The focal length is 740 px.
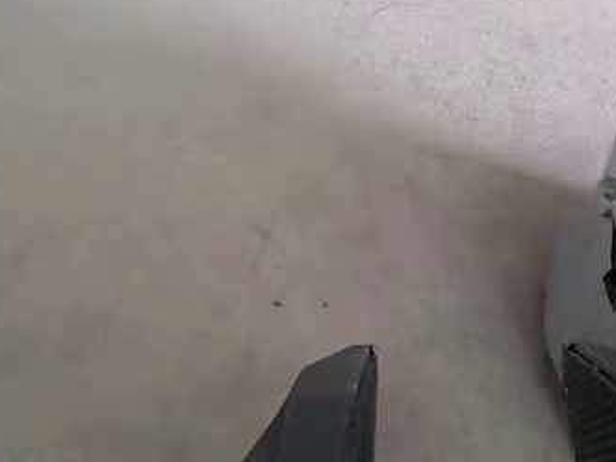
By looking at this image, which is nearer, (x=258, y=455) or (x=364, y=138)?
(x=258, y=455)

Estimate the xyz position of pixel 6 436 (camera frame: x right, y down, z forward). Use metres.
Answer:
(-0.044, 0.030, 0.109)

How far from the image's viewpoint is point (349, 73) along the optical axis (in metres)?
0.180

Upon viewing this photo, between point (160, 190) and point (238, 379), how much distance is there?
4.1 centimetres

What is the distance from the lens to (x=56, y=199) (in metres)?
0.136

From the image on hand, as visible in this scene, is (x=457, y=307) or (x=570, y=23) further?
(x=570, y=23)

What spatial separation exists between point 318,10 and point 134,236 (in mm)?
86

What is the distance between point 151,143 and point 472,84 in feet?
0.286

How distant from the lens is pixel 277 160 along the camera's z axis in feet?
0.514

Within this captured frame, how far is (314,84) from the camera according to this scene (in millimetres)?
174

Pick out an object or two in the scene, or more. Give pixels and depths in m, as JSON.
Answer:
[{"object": "motor housing", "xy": [587, 301], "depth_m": 0.132}]

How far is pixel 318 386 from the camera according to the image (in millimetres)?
100

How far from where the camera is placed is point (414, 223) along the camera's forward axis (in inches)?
6.17

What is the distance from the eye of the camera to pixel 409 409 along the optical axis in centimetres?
12.8

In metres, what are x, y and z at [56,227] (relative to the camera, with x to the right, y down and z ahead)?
(-0.043, 0.000, 0.132)

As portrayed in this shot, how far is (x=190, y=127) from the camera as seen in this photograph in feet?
0.510

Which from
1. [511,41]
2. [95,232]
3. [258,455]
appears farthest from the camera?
[511,41]

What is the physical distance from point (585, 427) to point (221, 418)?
0.188 ft
